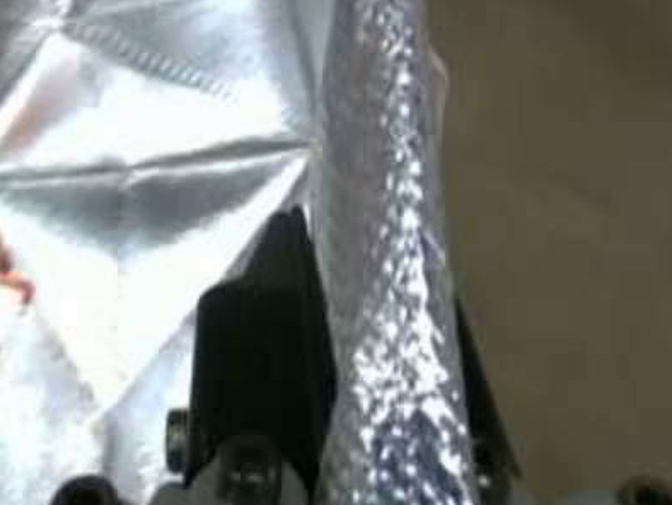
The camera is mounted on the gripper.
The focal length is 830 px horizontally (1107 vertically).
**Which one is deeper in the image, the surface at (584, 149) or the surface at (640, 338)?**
the surface at (584, 149)

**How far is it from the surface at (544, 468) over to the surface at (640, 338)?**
approximately 123 mm

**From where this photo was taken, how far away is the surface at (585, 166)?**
approximately 716 mm

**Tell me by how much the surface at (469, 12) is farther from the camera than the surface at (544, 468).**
approximately 267 mm

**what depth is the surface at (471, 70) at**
approximately 770 mm

